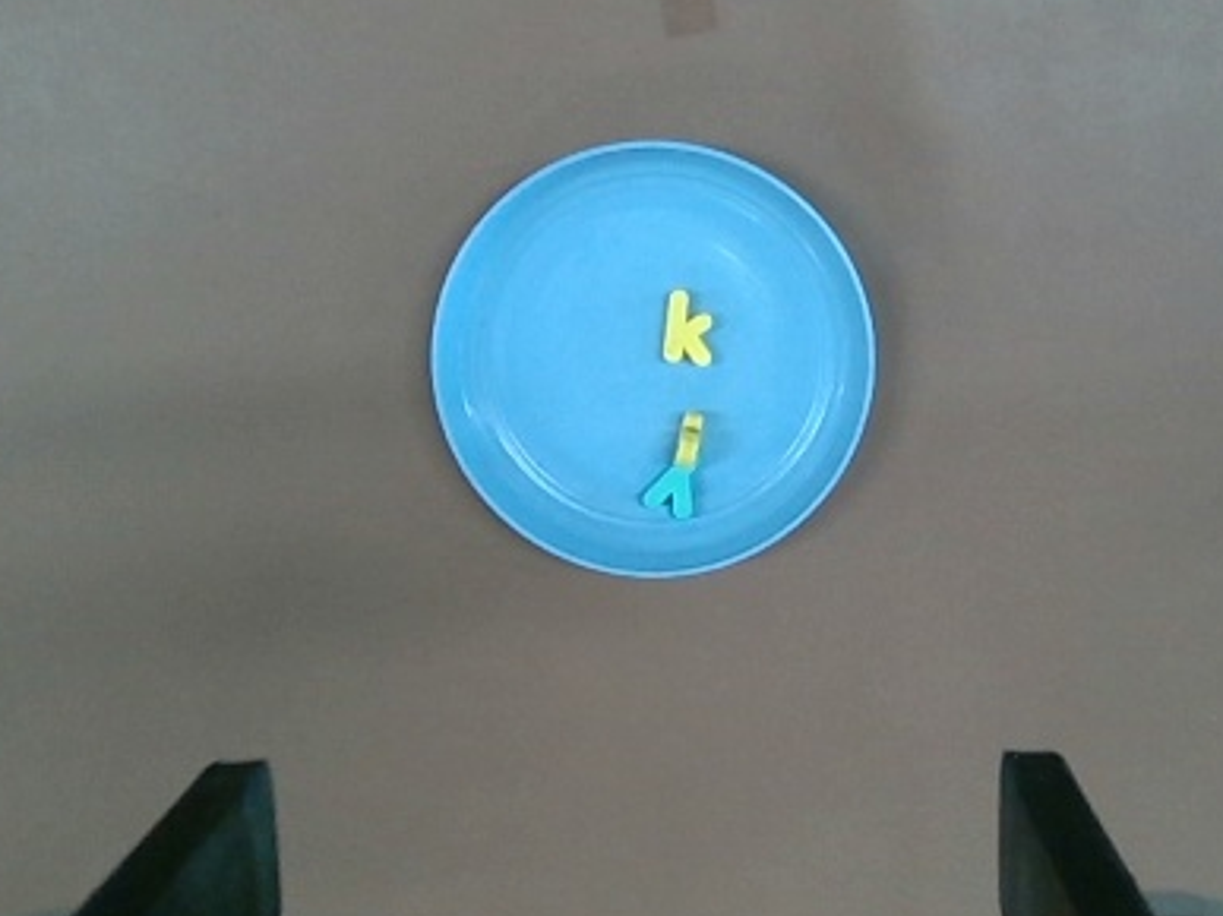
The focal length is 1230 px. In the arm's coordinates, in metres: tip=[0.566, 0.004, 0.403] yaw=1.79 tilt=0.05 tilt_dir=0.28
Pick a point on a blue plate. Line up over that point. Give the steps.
Blue plate: at (560, 396)
Spot straight below the gripper: (696, 336)
Offset right in the picture ≈ -0.063 m
Offset up in the picture ≈ -0.027 m
Picture right, in the arm's axes = (cos(yaw), sin(yaw)) = (cos(1.79), sin(1.79)) = (-0.217, 0.976)
Picture up, in the arm's axes = (-sin(yaw), cos(yaw)) = (-0.976, -0.217)
Move = offset right · picture right + offset up · picture up = -0.063 · (-0.217, 0.976) + (-0.027) · (-0.976, -0.217) = (0.040, -0.056) m
Target = tip + move = (0.566, 0.004) + (0.040, -0.056) = (0.606, -0.052) m
Distance to move = √(0.040² + (-0.056)²) = 0.069 m
Already lined up (within 0.02 m)? 0.069 ≥ 0.02, so no
